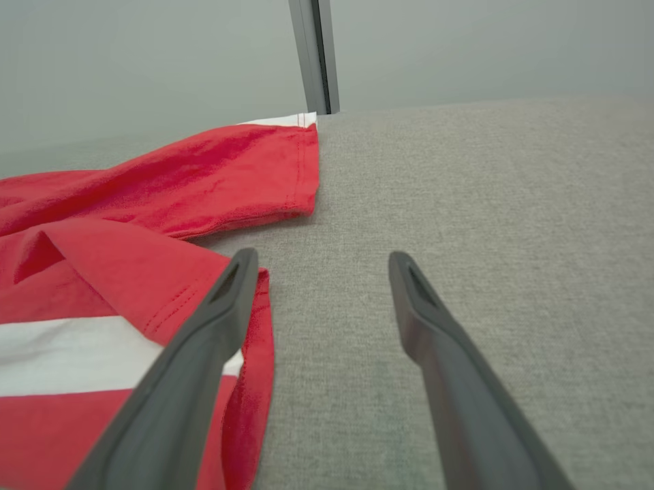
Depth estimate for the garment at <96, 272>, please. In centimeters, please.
16.4 centimeters
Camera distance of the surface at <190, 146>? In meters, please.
0.251 meters
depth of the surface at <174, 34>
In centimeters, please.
57.6 centimeters
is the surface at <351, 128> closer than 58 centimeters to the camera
yes
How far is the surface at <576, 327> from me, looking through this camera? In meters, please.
0.142 meters
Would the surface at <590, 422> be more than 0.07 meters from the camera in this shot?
yes
